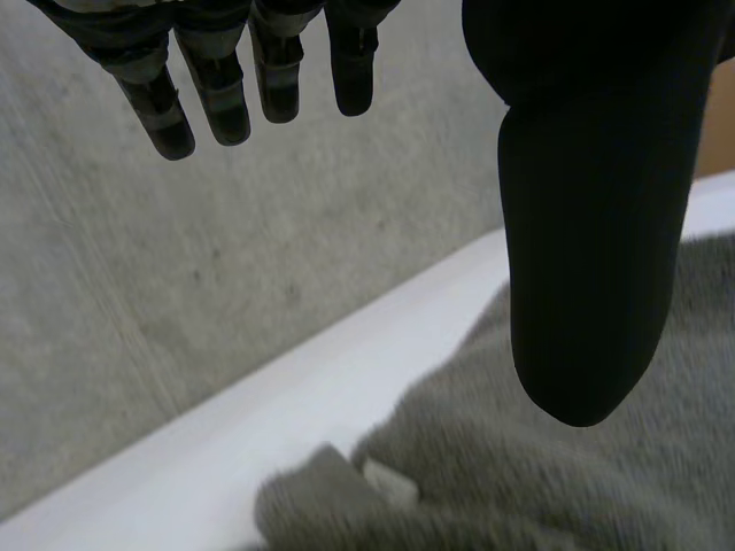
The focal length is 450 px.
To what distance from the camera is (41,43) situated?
520 mm

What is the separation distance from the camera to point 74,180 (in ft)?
1.71

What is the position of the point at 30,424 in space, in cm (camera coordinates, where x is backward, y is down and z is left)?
(-47.5, 15.4, 36.0)

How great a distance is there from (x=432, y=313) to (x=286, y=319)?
0.23 m

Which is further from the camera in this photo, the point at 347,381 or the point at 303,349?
the point at 303,349

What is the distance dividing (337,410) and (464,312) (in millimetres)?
173

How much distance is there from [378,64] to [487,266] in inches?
17.04

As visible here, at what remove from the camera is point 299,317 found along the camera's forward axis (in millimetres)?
661

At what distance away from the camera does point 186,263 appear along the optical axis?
582mm

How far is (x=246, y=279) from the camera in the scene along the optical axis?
2.044 feet

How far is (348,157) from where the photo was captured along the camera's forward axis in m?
0.74

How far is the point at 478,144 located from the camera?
0.92 meters

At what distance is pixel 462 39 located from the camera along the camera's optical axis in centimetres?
92.9

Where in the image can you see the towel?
[550,483]

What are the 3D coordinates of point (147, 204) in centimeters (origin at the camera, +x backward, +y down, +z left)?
(-56.3, -9.4, 27.8)

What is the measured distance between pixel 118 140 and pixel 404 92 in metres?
0.49

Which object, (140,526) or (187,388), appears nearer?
(140,526)

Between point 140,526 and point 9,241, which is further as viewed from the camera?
point 9,241
